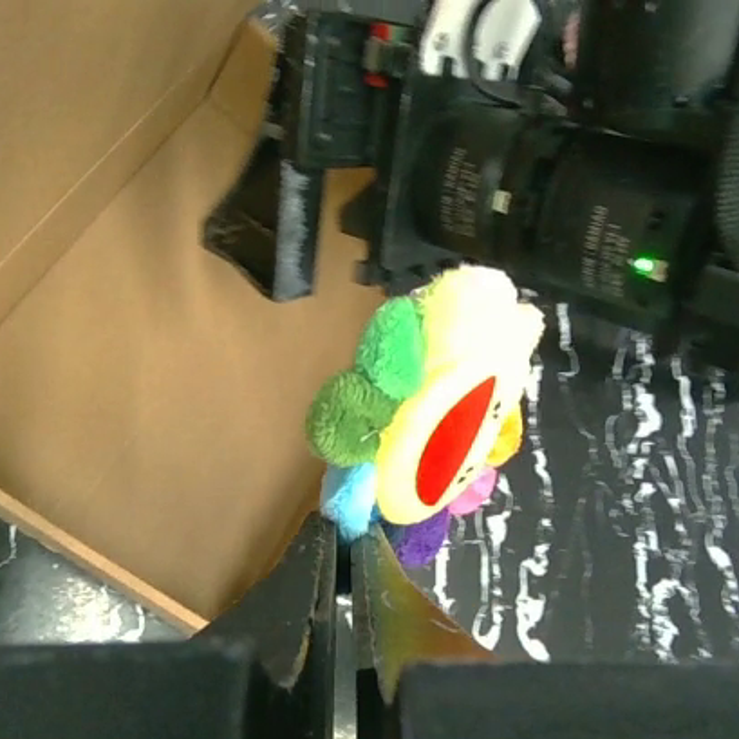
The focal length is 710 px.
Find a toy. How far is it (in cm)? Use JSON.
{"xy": [414, 429], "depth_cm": 13.2}
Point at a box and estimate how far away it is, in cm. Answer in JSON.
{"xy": [112, 134], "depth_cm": 29.7}
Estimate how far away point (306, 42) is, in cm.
22.7
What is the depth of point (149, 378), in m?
0.360
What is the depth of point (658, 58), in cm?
18.2
